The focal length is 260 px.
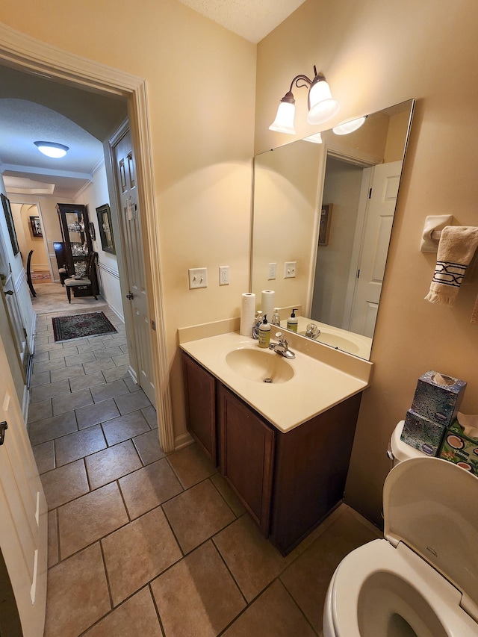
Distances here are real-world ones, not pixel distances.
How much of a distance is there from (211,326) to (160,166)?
3.14 feet

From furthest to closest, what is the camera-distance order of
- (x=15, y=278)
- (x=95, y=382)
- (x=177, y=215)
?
(x=15, y=278) > (x=95, y=382) > (x=177, y=215)

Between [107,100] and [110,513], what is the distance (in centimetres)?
250

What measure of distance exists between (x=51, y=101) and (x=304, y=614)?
10.3ft

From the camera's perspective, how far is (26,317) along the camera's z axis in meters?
3.76

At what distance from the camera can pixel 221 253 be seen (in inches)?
66.6

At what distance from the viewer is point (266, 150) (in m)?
1.59

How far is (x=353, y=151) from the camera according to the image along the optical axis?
1181 millimetres

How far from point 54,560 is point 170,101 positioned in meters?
2.30

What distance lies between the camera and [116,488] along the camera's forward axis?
1.60 meters

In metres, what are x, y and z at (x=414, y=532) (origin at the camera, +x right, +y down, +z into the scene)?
(0.58, 0.71, 0.87)

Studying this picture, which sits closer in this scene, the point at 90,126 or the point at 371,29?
the point at 371,29

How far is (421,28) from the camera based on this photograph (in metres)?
0.90

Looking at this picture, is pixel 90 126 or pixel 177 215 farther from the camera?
pixel 90 126

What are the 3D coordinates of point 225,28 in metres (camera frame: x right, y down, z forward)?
(-0.07, -1.54, 1.39)

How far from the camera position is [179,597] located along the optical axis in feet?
3.65

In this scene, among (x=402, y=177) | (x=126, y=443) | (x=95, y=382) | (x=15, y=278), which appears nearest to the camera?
(x=402, y=177)

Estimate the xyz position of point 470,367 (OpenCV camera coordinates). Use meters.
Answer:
(0.82, 0.17, 0.93)

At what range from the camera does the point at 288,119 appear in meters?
1.28

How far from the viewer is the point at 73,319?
453 cm

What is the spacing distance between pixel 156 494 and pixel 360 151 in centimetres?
208

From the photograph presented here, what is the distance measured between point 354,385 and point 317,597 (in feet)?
2.96

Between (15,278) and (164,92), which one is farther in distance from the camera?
(15,278)
